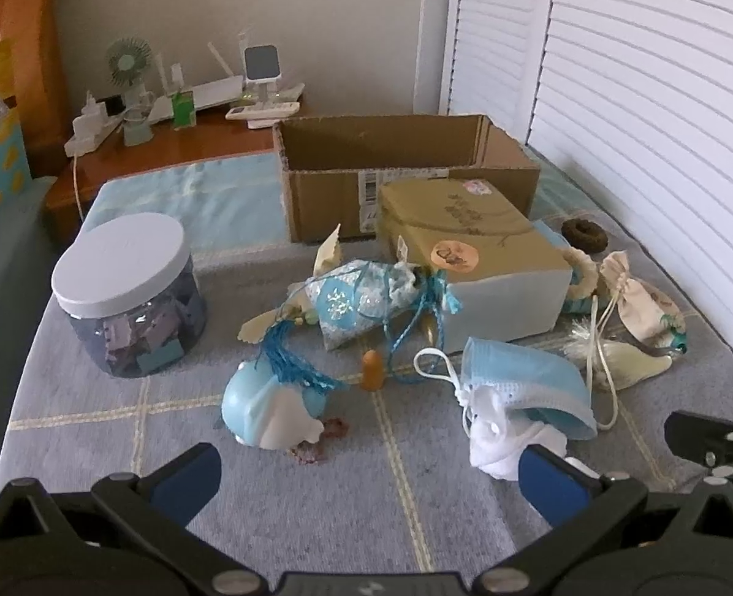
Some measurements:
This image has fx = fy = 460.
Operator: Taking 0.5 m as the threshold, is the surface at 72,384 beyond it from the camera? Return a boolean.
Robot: False
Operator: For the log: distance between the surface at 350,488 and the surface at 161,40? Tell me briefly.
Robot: About 1.015 m apart.
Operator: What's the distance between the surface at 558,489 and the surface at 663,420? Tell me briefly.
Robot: Close to 0.209 m.
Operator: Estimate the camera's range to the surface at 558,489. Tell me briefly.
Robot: Estimated at 0.105 m.
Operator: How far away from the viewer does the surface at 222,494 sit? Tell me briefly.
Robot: 0.216 m.
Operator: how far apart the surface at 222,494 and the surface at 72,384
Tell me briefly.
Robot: Approximately 0.146 m.
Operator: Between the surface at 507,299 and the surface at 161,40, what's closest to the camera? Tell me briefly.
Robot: The surface at 507,299 sits closer.
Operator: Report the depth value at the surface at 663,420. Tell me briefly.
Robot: Around 0.250 m.
